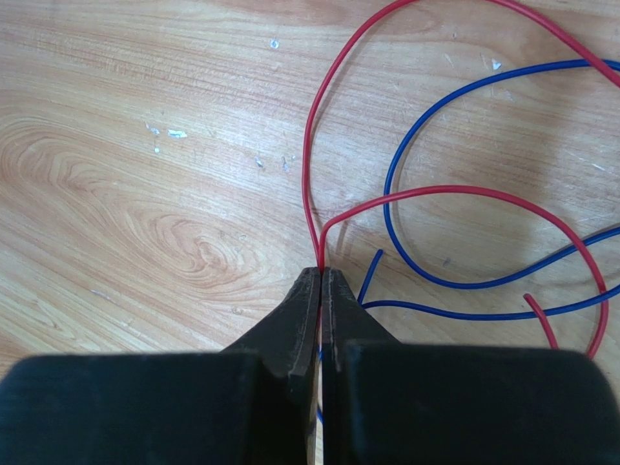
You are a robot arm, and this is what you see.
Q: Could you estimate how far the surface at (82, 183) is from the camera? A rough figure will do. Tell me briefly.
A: The surface at (82, 183) sits about 20 cm away.
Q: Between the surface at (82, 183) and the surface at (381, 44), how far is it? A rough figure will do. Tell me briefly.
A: Looks like 15 cm.
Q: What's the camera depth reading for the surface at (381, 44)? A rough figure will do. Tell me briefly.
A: Roughly 12 cm from the viewpoint.
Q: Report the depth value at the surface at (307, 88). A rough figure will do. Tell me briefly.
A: That's 14 cm.
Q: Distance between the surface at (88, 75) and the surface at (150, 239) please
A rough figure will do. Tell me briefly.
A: Close to 7 cm.
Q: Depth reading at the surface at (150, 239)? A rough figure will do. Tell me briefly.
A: Close to 19 cm.
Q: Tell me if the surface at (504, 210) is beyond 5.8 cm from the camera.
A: yes
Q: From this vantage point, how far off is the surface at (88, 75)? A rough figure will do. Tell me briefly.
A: Estimated at 17 cm.
